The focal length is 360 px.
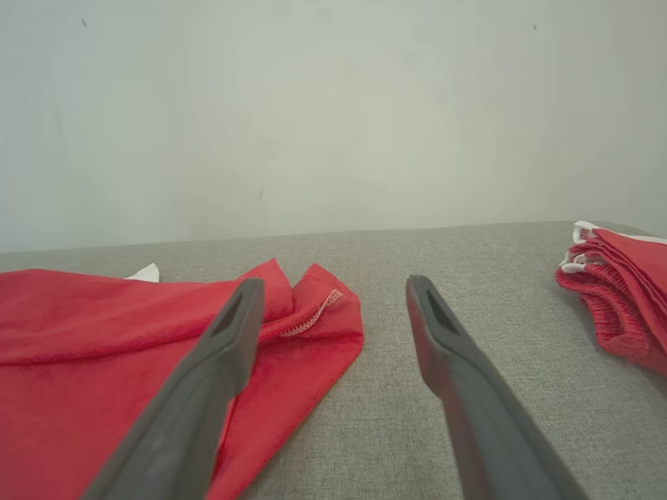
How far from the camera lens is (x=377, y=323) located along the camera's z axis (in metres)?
0.24

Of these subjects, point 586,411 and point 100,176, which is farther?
point 100,176

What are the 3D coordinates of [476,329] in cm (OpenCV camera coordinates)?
(9.5, 5.3, 22.7)

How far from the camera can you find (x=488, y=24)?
0.45 m

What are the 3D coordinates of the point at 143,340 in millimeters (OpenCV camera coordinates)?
(-111, 52, 206)

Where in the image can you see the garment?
[27,338]

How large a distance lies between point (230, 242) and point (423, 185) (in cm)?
30.4

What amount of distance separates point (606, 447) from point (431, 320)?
144mm

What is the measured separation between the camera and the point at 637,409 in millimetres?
167

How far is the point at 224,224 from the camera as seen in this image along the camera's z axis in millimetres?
578

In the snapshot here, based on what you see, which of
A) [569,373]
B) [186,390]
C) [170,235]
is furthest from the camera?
[170,235]

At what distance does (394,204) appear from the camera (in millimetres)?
551

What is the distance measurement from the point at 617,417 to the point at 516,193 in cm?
42.9

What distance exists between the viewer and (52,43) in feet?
1.59

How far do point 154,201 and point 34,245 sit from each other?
242 mm

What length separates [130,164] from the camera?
21.44 inches

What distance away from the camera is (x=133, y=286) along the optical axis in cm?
24.3

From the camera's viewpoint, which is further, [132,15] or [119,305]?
[132,15]
